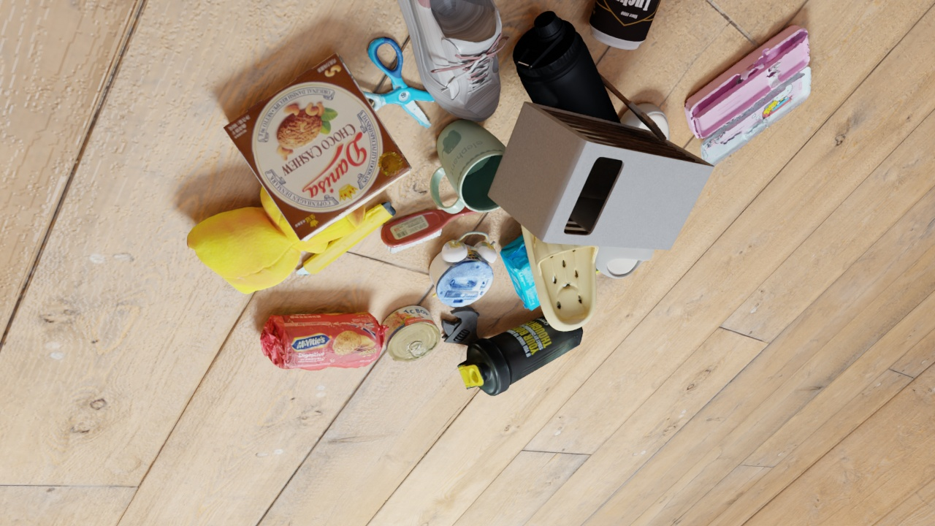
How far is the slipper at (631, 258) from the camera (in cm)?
97.0
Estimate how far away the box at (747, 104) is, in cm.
100.7
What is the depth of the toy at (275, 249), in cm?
79.7
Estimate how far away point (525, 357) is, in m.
1.079
